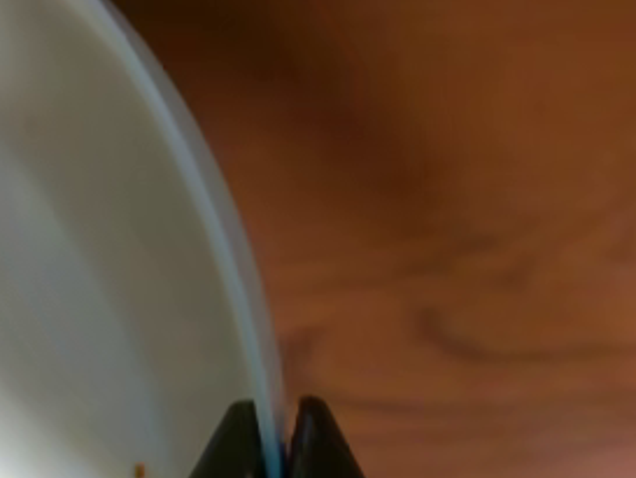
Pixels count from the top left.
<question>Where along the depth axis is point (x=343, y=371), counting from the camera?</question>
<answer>Somewhere near 362 mm.</answer>
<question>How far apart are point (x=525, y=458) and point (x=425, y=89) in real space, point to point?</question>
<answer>They're about 196 mm apart.</answer>
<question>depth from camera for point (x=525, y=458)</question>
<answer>Roughly 404 mm from the viewpoint.</answer>
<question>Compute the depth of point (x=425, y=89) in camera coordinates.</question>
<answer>Looks like 376 mm.</answer>
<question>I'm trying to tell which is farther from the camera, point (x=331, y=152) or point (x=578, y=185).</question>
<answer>The more distant is point (x=578, y=185).</answer>
